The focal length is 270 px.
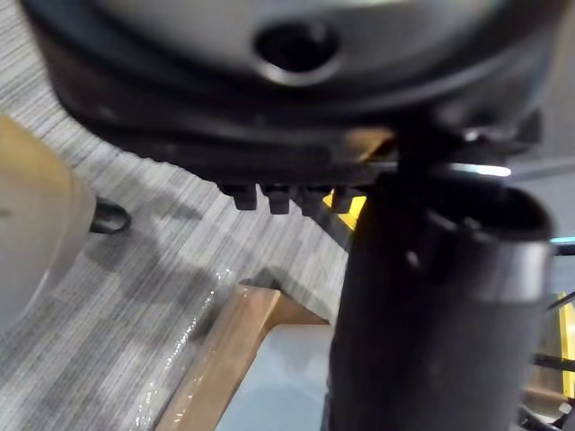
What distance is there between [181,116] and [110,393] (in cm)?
71.1

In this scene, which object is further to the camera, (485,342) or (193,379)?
(193,379)

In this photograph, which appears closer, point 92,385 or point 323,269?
point 92,385

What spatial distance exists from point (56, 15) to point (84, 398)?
712 mm

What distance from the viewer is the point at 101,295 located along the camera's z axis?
0.542 m

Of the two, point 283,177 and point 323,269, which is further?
point 323,269

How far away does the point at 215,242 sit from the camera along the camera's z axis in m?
0.694

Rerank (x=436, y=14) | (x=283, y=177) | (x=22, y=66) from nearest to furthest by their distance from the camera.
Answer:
(x=436, y=14), (x=283, y=177), (x=22, y=66)

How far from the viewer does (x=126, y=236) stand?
1.881 feet

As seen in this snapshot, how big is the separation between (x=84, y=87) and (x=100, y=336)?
657mm

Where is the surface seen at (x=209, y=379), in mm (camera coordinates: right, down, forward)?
(-182, 304, 542)

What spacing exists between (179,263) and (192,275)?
0.144 ft

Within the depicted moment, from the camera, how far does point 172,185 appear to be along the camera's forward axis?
63.7cm

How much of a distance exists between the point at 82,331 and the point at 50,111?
1.447ft

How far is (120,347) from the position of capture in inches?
21.95

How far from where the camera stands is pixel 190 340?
0.639m

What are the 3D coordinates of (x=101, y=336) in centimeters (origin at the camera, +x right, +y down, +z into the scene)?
(-39.9, 21.6, 53.9)

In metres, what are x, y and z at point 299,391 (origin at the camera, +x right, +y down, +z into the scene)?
(0.000, 0.222, 0.366)

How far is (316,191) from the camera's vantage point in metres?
0.118

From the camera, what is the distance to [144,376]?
58.0 cm

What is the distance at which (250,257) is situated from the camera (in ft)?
2.480

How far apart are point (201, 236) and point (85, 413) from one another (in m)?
0.415

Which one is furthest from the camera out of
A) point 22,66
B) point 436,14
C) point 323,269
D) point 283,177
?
point 323,269
